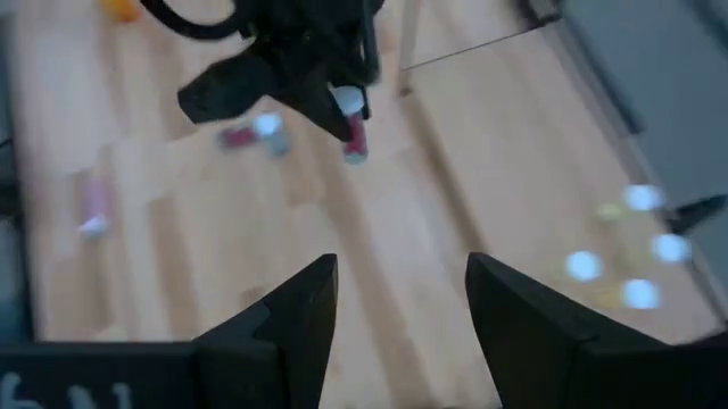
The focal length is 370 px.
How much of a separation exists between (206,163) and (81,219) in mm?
169

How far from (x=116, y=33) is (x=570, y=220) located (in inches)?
26.41

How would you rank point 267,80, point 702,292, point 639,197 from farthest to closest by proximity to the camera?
point 702,292 > point 639,197 > point 267,80

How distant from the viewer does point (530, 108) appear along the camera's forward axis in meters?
0.450

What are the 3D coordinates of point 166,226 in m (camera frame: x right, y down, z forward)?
(-0.252, 0.025, 0.460)

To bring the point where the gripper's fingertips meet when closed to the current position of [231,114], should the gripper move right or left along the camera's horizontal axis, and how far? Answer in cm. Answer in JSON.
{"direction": "left", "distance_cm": 8.3}

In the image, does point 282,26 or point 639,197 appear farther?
point 639,197

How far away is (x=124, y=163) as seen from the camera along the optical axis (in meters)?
0.484

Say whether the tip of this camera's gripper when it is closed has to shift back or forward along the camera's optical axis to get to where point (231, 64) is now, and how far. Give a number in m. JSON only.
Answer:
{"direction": "forward", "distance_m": 0.087}

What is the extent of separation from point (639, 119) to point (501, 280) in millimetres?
561

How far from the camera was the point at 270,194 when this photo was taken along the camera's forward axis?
18.51 inches

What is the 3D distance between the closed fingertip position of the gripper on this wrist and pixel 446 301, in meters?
0.345

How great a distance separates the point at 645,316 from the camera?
0.380 metres

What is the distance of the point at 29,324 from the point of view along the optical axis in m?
0.428

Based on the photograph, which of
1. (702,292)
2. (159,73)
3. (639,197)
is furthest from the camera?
(159,73)

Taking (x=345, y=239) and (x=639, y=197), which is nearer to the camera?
(x=639, y=197)

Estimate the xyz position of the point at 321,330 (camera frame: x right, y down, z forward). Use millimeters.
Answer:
(-11, 28, 84)

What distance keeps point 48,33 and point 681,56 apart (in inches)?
36.70

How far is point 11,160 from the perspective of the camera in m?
0.481

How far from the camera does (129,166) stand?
0.482 m

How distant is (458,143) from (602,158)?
0.551ft

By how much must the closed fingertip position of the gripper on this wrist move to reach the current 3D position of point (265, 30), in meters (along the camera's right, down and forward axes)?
(-0.072, -0.124, 0.110)

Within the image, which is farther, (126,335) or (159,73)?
(159,73)

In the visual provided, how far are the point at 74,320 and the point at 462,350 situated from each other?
453mm

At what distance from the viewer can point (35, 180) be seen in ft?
1.567

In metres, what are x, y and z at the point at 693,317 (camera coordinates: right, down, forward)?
(0.337, 0.115, 0.378)

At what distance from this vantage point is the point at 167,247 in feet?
1.483
